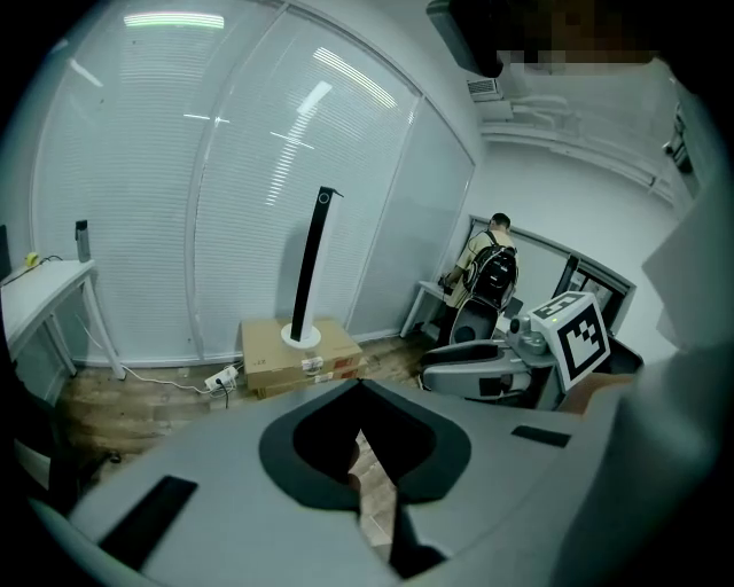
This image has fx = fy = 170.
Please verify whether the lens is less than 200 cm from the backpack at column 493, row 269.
yep
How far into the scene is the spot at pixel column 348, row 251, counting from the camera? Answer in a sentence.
From where the picture was taken, the spot at pixel column 348, row 251 is about 122.8 cm away.
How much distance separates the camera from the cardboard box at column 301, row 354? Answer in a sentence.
In this image, the depth of the cardboard box at column 301, row 354 is roughly 89.2 cm.
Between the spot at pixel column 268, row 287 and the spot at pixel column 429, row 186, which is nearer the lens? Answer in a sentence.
The nearer to the camera, of the spot at pixel column 429, row 186 and the spot at pixel column 268, row 287, is the spot at pixel column 268, row 287.
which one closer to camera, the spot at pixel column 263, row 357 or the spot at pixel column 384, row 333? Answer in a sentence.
In this photo, of the spot at pixel column 263, row 357 and the spot at pixel column 384, row 333, the one closer to the camera is the spot at pixel column 263, row 357.
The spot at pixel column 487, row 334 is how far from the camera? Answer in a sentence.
Along the camera's viewing axis, the spot at pixel column 487, row 334 is 108.9 cm out.
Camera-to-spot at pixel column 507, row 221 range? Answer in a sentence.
The distance from the camera to the spot at pixel column 507, row 221 is 114.1 cm.
